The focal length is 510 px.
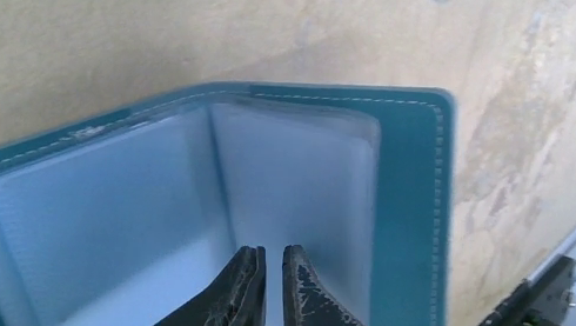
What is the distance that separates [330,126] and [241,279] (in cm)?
4.5

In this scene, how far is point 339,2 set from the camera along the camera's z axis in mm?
190

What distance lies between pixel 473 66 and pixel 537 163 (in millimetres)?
132

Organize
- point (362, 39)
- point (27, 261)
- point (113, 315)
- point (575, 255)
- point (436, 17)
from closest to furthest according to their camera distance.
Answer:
point (27, 261), point (113, 315), point (362, 39), point (436, 17), point (575, 255)

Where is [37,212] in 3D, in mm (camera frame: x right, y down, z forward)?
(-64, 13, 129)

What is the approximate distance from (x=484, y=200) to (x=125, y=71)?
247 mm

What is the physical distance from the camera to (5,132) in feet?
0.416

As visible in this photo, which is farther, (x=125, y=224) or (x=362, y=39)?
(x=362, y=39)

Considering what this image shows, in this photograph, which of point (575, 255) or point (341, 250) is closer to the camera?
point (341, 250)

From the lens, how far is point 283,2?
17.3cm

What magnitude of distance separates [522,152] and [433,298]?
0.230 metres

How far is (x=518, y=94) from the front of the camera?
0.309 metres

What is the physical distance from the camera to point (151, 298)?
0.159 meters

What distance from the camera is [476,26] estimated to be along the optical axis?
25.8cm

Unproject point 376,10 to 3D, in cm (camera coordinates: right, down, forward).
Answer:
(3.6, -6.2, 20.5)

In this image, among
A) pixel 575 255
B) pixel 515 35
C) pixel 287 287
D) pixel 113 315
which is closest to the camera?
pixel 287 287

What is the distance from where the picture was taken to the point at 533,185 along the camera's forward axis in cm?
36.2

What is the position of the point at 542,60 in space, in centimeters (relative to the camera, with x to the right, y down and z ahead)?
(16.3, -6.5, 31.9)

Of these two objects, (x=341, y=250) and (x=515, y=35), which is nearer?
(x=341, y=250)

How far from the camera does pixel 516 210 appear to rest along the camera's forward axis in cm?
35.3

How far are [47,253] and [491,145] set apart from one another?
0.254m

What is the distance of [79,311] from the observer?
14.3cm

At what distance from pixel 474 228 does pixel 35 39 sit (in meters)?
0.271
